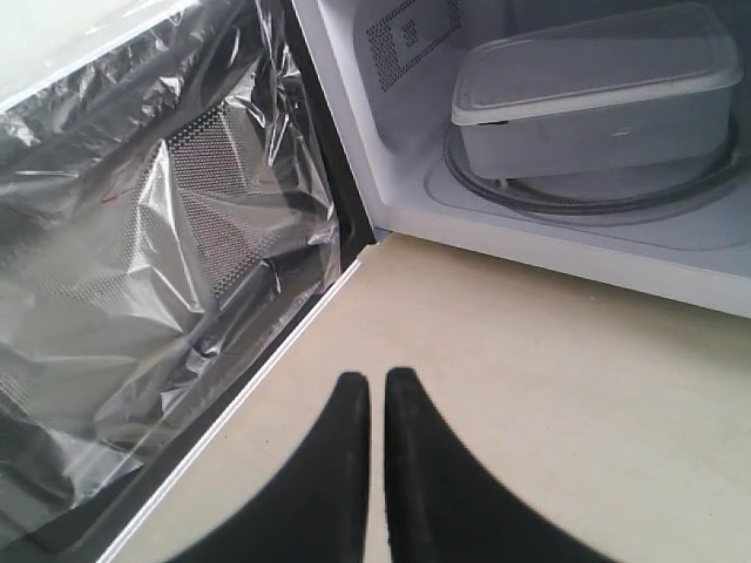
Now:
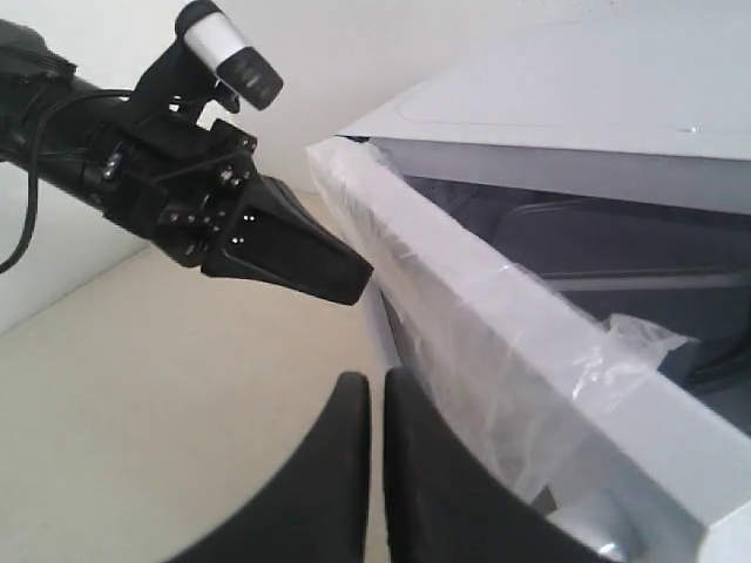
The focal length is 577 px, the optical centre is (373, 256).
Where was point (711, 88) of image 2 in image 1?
out of view
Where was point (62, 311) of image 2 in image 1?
hidden
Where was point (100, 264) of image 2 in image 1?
hidden
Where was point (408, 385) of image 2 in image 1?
on the gripper
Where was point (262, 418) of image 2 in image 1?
hidden
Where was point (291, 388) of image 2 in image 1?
hidden
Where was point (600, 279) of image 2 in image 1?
[572, 101]
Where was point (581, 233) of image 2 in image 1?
[553, 62]
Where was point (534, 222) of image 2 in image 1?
[503, 57]
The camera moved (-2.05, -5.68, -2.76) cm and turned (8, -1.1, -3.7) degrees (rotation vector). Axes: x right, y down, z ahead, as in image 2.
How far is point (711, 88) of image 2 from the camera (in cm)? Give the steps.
Match in image 1: out of view, so can't triangulate
Estimated depth ≈ 35.5 cm
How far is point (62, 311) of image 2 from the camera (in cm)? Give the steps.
Match in image 1: hidden, so can't triangulate
Estimated depth ≈ 84.2 cm
